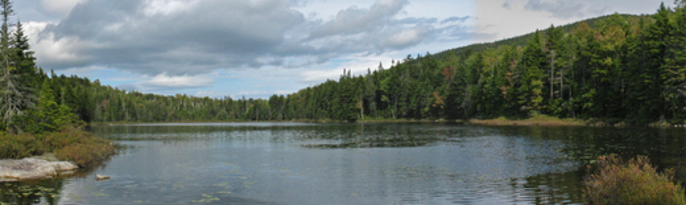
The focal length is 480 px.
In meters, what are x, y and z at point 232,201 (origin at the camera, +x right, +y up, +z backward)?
(-4.10, -3.66, -17.95)

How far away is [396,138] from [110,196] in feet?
140

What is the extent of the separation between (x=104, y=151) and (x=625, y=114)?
246 ft

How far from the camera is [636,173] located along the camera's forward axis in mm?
12392

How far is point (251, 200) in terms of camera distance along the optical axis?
18.3 m

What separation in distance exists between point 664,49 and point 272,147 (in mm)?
62060

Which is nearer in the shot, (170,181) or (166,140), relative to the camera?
(170,181)

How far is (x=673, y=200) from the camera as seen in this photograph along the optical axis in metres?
11.1

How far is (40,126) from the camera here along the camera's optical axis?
144 ft

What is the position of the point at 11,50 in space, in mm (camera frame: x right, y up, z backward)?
(-27420, 4252, -38943)

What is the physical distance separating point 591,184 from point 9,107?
42.2 metres

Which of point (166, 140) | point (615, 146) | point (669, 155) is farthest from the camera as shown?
point (166, 140)

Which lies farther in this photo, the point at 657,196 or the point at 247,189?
the point at 247,189

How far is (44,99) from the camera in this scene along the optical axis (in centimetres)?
5233

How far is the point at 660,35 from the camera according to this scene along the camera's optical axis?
73951mm

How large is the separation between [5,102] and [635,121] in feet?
253

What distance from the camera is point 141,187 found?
21753mm

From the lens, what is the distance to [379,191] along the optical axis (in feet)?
65.9

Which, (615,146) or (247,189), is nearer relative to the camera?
(247,189)

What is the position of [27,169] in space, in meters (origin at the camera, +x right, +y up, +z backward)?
(-17.15, -3.64, -25.83)

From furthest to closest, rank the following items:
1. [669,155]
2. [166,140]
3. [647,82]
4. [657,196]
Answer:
[647,82]
[166,140]
[669,155]
[657,196]

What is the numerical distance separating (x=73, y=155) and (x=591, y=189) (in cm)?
2934

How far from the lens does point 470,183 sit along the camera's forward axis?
21622 millimetres
